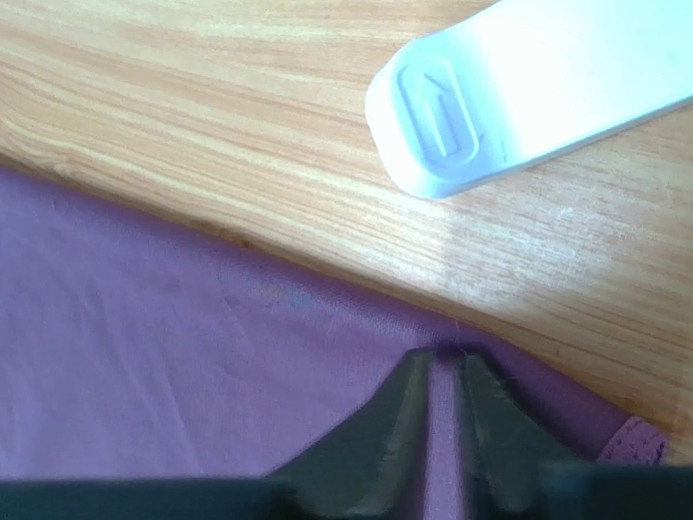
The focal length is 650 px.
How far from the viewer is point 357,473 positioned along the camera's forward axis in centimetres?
8.0

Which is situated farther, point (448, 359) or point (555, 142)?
point (448, 359)

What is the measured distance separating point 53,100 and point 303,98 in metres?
0.111

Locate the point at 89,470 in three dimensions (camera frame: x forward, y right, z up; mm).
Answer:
(264, -98, -82)

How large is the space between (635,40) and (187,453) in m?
0.187

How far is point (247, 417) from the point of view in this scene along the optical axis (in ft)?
0.661

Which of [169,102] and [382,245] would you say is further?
[169,102]

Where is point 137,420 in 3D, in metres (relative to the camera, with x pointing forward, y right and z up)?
(0.237, -0.072, -0.057)

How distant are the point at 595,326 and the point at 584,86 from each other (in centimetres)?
5.3

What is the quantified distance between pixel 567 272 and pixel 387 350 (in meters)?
0.052

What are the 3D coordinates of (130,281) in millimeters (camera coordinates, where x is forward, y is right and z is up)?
(225, -70, -7)

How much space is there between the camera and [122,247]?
0.734 feet

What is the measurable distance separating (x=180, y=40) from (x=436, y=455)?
0.137 meters

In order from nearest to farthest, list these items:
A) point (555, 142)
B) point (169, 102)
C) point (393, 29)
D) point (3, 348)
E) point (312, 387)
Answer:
point (555, 142) → point (393, 29) → point (312, 387) → point (169, 102) → point (3, 348)

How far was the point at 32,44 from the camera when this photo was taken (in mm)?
240

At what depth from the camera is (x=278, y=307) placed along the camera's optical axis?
0.609 feet

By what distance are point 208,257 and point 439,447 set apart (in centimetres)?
8.9

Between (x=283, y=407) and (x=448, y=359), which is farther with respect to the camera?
(x=283, y=407)

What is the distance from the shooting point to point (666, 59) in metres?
0.100

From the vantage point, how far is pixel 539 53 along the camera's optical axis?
11.3 centimetres

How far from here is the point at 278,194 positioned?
18.4cm

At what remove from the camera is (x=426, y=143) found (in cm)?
12.5

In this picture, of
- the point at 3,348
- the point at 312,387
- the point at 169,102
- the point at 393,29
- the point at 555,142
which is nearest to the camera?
the point at 555,142
